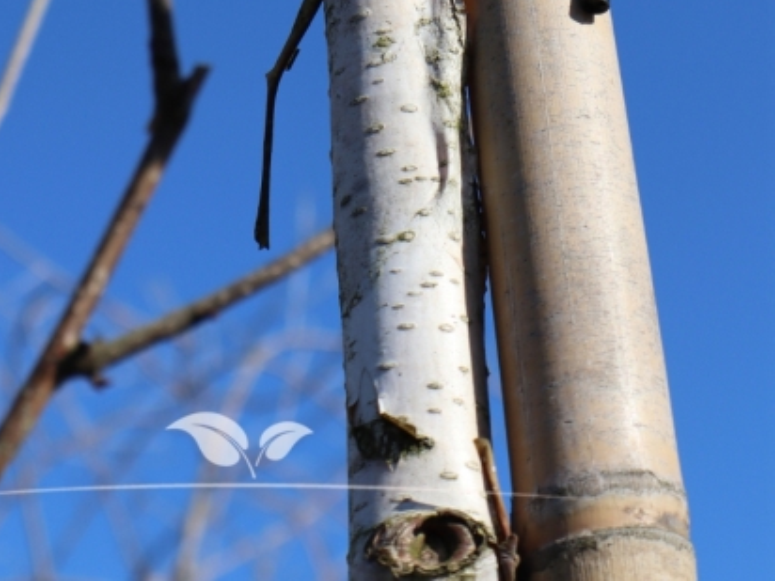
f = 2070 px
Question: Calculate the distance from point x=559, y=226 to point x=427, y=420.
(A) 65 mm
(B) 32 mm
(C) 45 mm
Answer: (A) 65 mm

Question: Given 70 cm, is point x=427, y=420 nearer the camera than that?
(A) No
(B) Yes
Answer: (B) Yes

